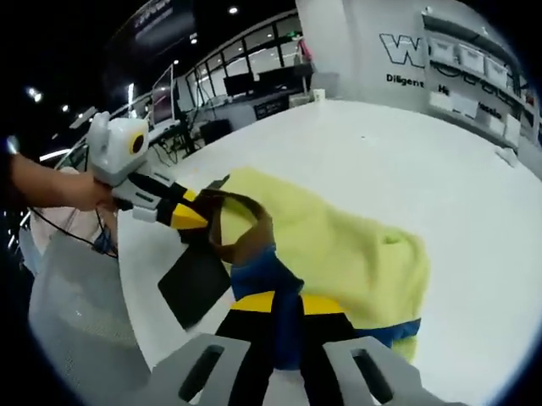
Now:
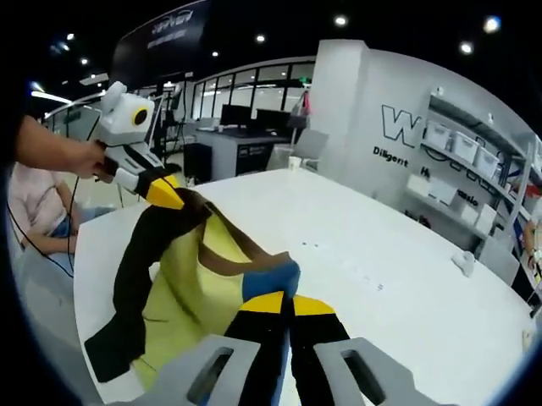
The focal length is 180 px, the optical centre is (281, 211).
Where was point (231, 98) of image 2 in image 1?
[228, 73]
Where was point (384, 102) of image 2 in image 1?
[380, 31]
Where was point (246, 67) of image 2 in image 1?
[231, 41]
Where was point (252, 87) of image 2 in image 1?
[244, 57]
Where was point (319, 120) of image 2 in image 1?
[324, 62]
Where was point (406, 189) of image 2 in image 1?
[430, 106]
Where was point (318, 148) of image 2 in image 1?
[333, 87]
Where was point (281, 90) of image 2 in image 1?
[274, 50]
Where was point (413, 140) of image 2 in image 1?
[421, 61]
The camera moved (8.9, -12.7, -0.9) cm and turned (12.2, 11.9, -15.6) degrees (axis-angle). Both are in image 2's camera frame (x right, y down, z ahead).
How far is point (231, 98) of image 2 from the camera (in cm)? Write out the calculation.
In image 1: (228, 73)
Lens distortion: too large to triangulate
Estimated depth ~ 425.1 cm
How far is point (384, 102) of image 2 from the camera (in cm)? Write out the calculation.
In image 1: (380, 31)
Lens distortion: too large to triangulate
Estimated depth ~ 182.1 cm
